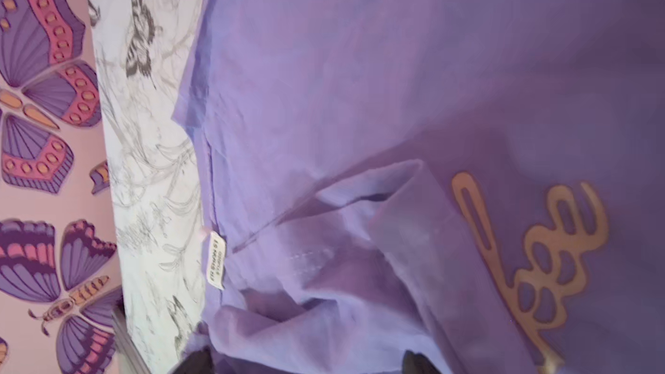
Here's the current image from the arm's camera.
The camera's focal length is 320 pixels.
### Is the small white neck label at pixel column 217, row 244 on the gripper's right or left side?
left

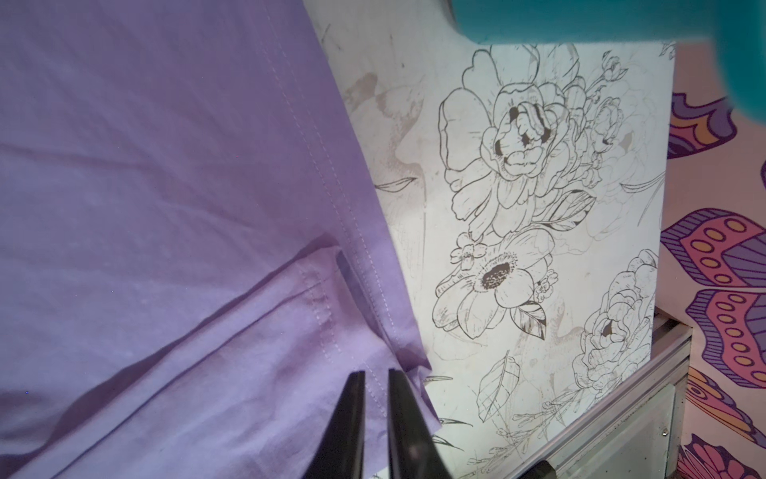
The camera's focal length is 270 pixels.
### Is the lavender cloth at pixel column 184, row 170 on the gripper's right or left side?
left

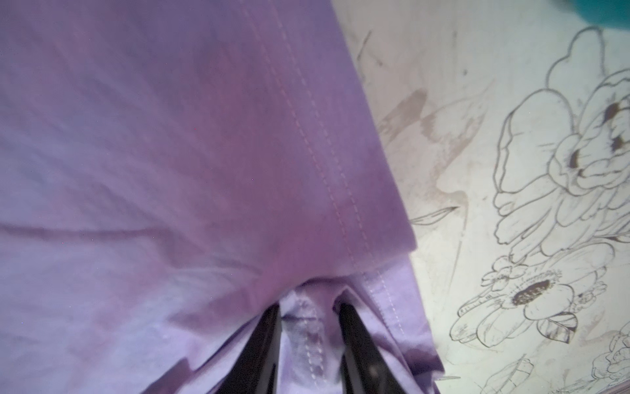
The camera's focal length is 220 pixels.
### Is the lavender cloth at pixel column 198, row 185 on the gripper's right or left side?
left

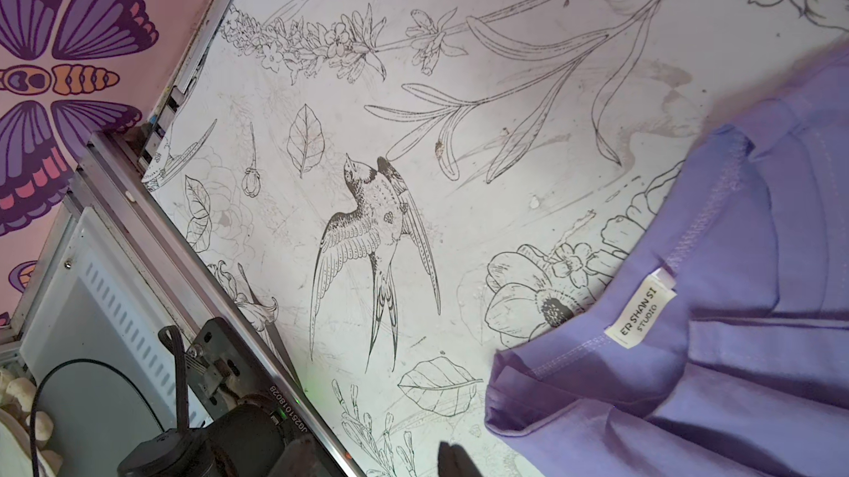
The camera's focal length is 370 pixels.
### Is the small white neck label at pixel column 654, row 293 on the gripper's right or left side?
right

